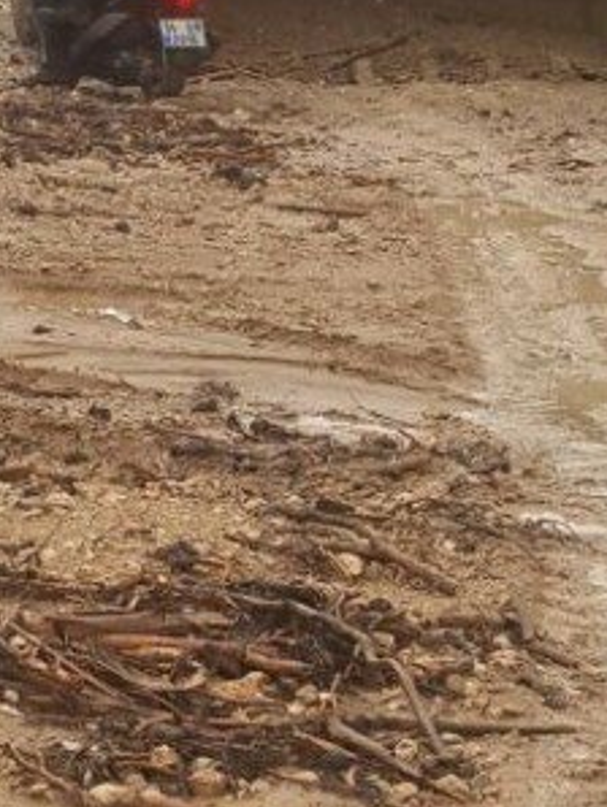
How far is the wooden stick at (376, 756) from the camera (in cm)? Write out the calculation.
Opposite edges: (313, 731), (429, 788)
Actual size: about 23.4 cm
Size in the image = sqrt((429 - 313)^2 + (788 - 731)^2) = 129 px
Focal length: about 2950 px
Distance from the camera = focal length * actual size / size in the image = 2950 * 23.4 / 129 = 535.1 cm
